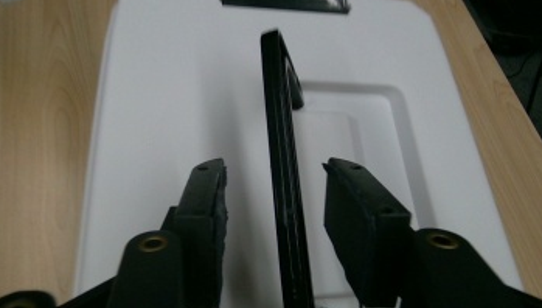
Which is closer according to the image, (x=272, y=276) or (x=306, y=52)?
(x=272, y=276)

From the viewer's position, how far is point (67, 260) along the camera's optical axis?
23.9cm

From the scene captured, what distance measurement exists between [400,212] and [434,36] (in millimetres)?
155

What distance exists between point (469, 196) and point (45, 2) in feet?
1.292

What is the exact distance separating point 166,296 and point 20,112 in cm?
30.4

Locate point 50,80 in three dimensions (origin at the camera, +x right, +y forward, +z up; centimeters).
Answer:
(-20.0, 29.2, 6.7)

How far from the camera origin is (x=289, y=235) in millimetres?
82

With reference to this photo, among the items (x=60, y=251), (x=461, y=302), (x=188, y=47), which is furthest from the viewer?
(x=60, y=251)

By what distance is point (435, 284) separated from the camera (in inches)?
2.31

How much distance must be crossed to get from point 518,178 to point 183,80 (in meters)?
0.353

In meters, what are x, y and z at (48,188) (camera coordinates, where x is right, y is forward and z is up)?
(-0.177, 0.255, -0.028)

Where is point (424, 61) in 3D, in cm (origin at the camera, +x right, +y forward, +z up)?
(8.0, 18.3, 4.8)

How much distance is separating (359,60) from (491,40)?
1502 millimetres

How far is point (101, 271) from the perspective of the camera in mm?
94

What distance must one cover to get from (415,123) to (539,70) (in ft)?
5.207

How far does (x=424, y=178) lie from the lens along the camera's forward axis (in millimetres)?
157

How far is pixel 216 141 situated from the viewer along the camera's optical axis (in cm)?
14.3

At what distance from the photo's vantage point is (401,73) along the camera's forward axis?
177mm

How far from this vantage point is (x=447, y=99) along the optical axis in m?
0.177

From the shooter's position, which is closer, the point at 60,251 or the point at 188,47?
the point at 188,47

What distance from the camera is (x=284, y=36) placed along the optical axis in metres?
0.173

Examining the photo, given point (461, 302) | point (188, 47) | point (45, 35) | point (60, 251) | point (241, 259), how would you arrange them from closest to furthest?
point (461, 302) → point (241, 259) → point (188, 47) → point (60, 251) → point (45, 35)
